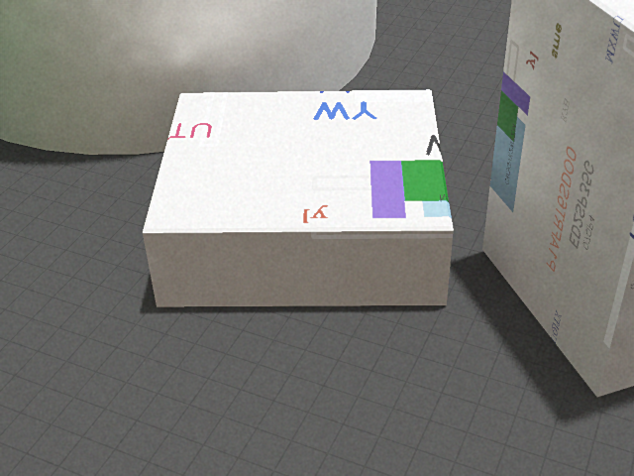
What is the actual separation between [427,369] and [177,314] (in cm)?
7.3

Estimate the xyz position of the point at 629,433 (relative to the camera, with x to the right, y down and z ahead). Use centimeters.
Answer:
(7.7, 4.8, 22.1)

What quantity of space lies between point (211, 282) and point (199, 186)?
0.028 m

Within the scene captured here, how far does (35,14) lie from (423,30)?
0.174m

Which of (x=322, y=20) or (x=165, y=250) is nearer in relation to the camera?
(x=165, y=250)

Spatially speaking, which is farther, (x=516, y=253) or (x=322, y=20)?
(x=322, y=20)

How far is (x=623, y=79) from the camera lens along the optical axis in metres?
0.188

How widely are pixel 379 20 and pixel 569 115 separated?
0.675 feet

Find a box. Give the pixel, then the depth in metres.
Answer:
(301, 201), 0.250 metres

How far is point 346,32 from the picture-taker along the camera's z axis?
0.343 metres

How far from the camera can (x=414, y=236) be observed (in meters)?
0.241

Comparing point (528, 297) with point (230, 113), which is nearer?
point (528, 297)

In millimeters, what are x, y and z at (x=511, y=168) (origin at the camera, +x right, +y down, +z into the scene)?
(53, -19, 245)

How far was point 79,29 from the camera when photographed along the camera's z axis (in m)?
0.291

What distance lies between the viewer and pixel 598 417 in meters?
0.225

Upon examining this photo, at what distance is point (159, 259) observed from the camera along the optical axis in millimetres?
248

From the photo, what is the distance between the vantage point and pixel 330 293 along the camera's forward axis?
25.5 centimetres

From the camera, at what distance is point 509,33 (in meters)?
0.229
